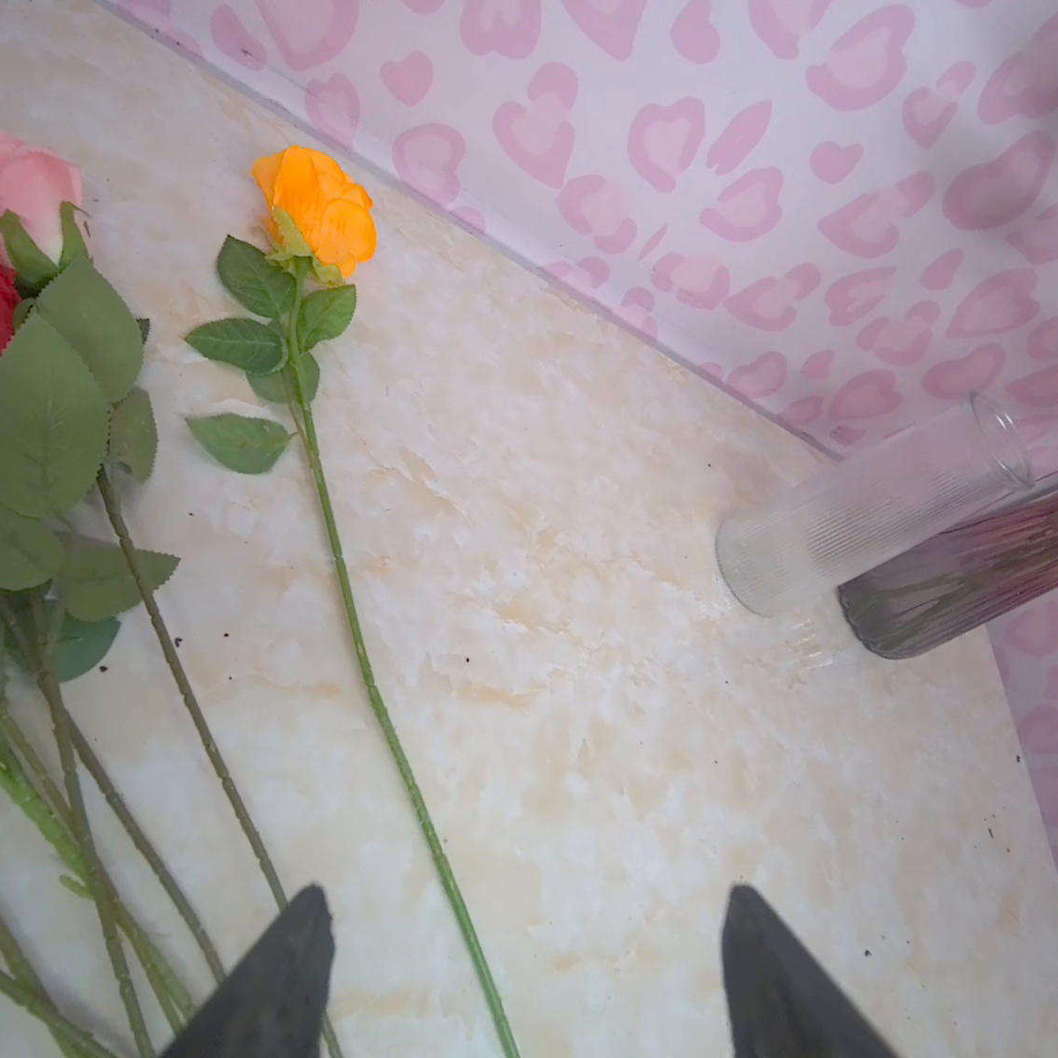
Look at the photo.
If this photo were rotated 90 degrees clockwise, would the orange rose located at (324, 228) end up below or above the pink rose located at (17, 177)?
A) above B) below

B)

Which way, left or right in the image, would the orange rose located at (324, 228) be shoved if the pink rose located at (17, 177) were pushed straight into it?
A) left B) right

B)

